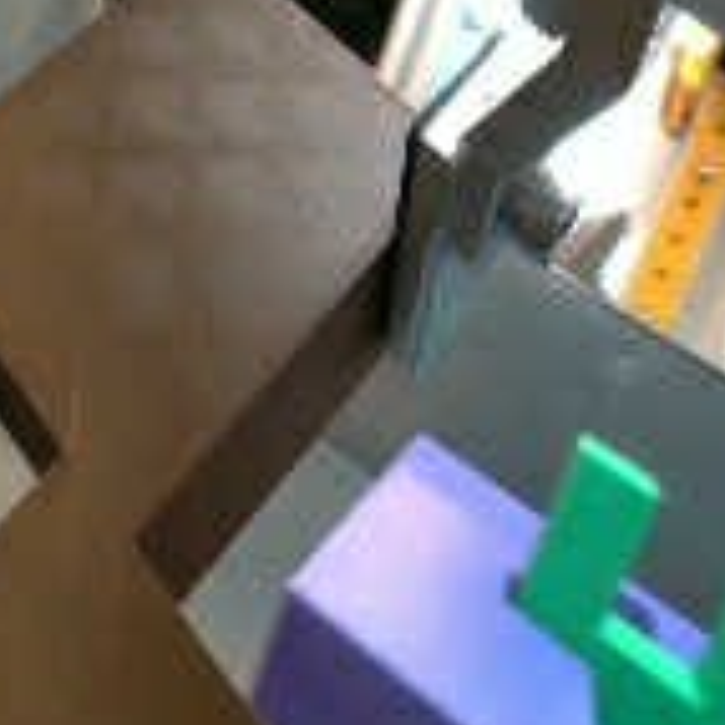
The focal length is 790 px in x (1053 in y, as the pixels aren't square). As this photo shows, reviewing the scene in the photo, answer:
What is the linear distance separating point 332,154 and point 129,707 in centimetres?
7.2

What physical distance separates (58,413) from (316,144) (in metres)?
0.05

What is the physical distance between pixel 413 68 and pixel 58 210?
506mm

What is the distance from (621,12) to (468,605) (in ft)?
0.74

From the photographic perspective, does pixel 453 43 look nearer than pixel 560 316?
No

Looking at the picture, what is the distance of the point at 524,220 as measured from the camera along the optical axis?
11.8 cm

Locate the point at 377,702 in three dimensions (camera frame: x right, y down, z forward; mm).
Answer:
(4, 75, 238)

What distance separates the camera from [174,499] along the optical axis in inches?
3.99

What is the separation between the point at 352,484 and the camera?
0.52 m

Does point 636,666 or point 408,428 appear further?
point 408,428

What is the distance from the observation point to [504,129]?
0.11 meters

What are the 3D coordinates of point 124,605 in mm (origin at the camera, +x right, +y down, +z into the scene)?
(-29, 22, 93)

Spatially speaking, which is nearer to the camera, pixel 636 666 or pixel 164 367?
pixel 164 367

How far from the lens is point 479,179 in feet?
0.36

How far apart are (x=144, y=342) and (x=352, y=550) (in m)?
0.19

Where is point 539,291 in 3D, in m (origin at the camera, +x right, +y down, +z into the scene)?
(0.113, -0.035, 0.539)

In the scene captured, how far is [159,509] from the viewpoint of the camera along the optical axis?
0.10m

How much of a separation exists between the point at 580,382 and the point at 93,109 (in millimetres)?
446

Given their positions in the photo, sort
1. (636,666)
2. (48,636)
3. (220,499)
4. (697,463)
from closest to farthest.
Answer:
(48,636), (220,499), (636,666), (697,463)

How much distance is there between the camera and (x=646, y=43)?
0.10 m

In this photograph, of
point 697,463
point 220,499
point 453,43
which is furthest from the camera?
point 453,43

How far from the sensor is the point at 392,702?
0.24m

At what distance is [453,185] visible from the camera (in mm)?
111
